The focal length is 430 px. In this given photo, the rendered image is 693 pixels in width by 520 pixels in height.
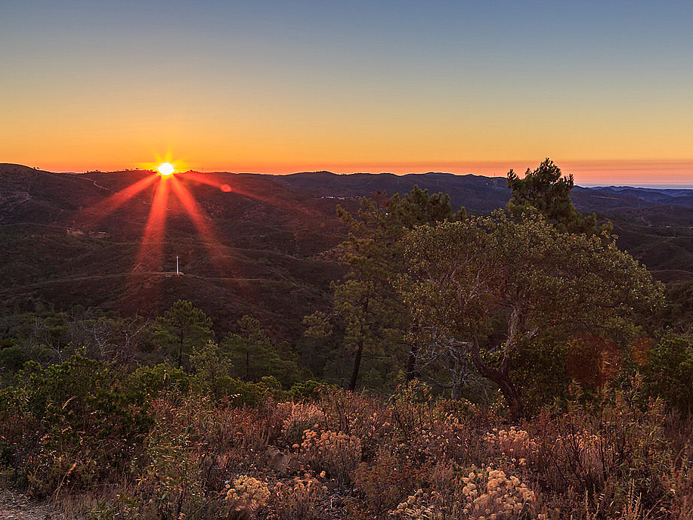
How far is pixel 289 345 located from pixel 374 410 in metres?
33.2

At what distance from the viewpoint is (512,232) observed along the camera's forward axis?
1234cm

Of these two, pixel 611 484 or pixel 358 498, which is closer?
pixel 611 484

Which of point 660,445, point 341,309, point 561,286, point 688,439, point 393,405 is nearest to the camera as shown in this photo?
point 660,445

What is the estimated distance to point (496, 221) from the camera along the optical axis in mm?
13453

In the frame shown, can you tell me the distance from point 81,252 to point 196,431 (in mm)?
83346

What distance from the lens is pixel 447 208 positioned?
23.6m

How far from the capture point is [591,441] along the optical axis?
4.53 meters

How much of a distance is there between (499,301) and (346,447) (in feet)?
28.8

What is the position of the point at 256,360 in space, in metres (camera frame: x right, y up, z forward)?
(-6.17, -6.97, 30.04)

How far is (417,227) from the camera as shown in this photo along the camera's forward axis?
1523cm

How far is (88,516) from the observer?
403 centimetres

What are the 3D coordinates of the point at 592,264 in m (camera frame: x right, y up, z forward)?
(6.81, -0.12, 11.75)

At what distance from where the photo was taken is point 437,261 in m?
13.8

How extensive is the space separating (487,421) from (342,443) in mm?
3942

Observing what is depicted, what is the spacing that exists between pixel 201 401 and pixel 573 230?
19048 millimetres

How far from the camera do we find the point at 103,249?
76.2 m

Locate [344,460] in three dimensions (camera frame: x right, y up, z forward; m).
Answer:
(-0.01, -2.44, 5.25)

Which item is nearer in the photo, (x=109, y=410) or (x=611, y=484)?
(x=611, y=484)

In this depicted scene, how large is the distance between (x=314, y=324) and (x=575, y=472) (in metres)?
19.8

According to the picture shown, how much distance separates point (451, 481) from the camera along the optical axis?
4409 mm

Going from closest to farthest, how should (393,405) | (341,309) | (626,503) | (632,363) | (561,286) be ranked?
(626,503) < (393,405) < (632,363) < (561,286) < (341,309)
